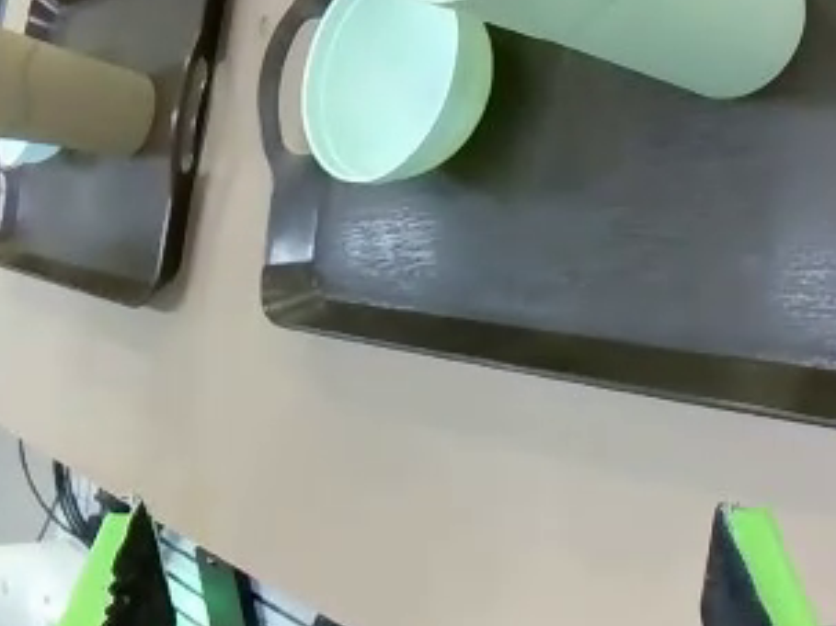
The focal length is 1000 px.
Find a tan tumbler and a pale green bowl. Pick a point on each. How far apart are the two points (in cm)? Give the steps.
Tan tumbler: at (6, 84), depth ≈ 65.8 cm
Pale green bowl: at (398, 75), depth ≈ 47.5 cm
Difference in the image plane ≈ 28.3 cm
Depth difference = 65.8 - 47.5 = 18.3 cm
Straight-line distance = √(difference in the image plane² + depth difference²) = √(28.3² + 18.3²) = 33.7 cm
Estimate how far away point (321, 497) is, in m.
0.557
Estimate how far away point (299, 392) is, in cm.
58.4
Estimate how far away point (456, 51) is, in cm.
44.2
